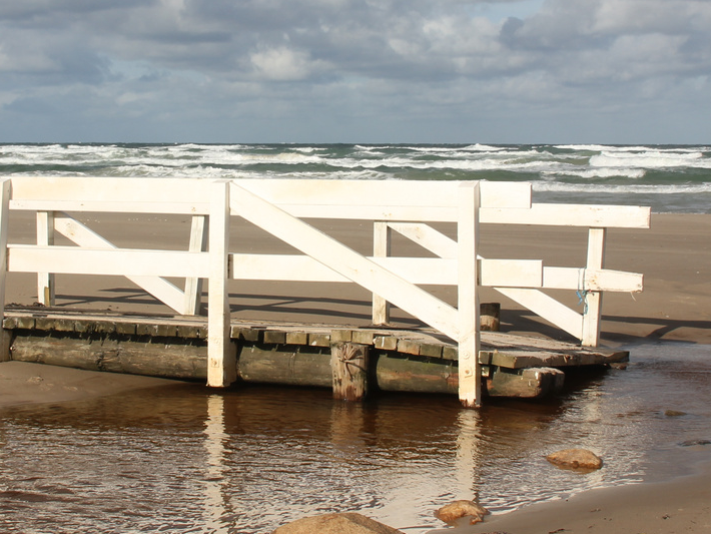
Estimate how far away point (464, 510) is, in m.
4.93
